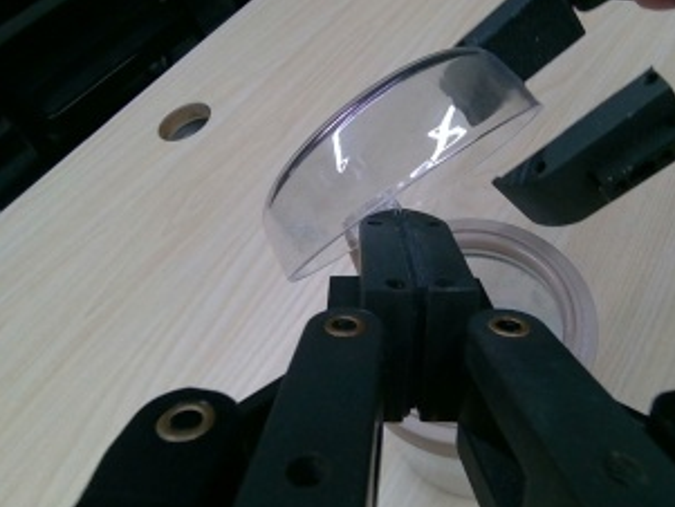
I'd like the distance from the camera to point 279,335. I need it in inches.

10.9

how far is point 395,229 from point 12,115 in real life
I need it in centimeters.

117.4

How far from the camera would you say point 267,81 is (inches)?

17.1

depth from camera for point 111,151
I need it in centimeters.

43.5

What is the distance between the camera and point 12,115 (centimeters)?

102.6

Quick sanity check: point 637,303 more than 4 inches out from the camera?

Yes.

